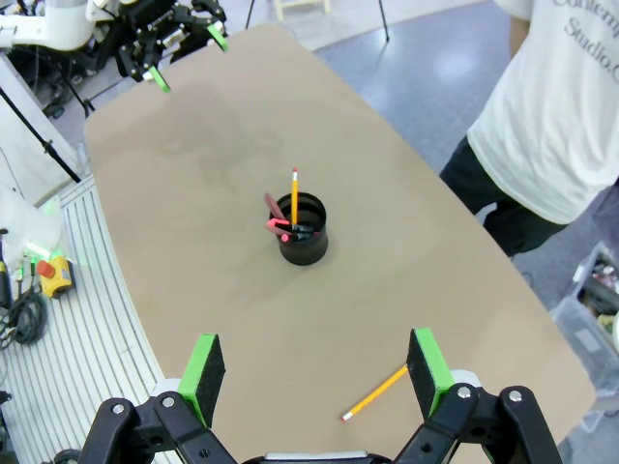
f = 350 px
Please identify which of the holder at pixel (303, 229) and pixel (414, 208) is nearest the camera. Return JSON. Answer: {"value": "holder at pixel (303, 229)"}
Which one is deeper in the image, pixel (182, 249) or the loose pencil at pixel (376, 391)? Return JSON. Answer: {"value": "pixel (182, 249)"}
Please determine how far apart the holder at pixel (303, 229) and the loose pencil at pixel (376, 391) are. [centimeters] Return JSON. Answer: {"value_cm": 27}
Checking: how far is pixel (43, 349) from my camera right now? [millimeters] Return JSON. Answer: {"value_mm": 673}
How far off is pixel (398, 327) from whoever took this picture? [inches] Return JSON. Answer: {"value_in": 21}
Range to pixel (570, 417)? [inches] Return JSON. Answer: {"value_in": 17}
